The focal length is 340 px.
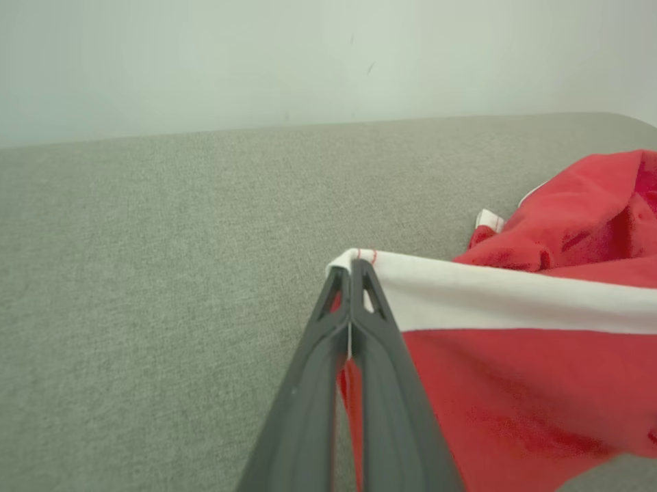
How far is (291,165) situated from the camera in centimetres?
25.7

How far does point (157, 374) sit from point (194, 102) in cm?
36.5

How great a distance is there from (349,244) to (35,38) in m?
0.380

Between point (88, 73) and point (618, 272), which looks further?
point (88, 73)

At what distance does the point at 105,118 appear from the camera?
1.283 ft

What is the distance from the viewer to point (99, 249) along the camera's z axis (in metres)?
0.184

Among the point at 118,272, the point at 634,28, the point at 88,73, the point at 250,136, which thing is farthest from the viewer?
the point at 634,28

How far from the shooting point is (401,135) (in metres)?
0.319

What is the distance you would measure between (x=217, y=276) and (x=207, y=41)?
319 millimetres

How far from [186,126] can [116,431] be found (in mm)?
386

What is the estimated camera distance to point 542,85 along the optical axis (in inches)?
21.82

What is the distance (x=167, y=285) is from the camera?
0.170m

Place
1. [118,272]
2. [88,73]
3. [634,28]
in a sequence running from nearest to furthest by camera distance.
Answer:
1. [118,272]
2. [88,73]
3. [634,28]

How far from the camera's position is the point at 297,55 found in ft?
1.335

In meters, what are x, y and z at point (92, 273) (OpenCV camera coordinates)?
(-0.119, 0.014, 0.172)

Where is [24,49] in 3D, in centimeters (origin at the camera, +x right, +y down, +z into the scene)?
(-30.1, -19.5, 32.0)

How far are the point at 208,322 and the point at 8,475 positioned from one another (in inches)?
3.27

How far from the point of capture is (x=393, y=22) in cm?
41.2

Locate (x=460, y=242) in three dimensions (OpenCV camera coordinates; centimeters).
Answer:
(8.4, -0.2, 21.0)

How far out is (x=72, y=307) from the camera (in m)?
0.158

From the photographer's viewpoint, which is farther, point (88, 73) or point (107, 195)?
point (88, 73)

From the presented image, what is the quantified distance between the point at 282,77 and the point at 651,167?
0.386 meters

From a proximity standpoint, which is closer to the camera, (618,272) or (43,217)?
(618,272)
